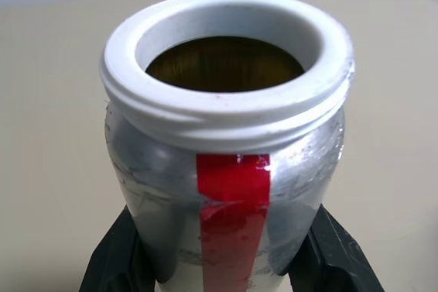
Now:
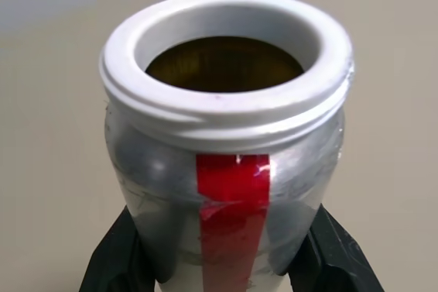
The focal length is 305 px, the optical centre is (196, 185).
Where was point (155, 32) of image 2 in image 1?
moved
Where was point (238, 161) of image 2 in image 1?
moved
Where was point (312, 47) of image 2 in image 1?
on the gripper
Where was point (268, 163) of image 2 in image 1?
moved
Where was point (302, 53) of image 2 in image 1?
on the gripper
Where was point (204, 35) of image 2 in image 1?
moved
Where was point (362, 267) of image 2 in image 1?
on the gripper
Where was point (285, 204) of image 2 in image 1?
on the gripper
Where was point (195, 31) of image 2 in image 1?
moved
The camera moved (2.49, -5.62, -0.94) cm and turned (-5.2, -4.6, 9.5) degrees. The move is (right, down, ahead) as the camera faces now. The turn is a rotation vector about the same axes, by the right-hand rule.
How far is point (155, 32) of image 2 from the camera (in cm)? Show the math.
Same point in image 1: it moved, so can't triangulate
Depth: about 6.8 cm
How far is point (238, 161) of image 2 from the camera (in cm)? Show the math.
Same point in image 1: it moved, so can't triangulate
Depth: about 5.4 cm
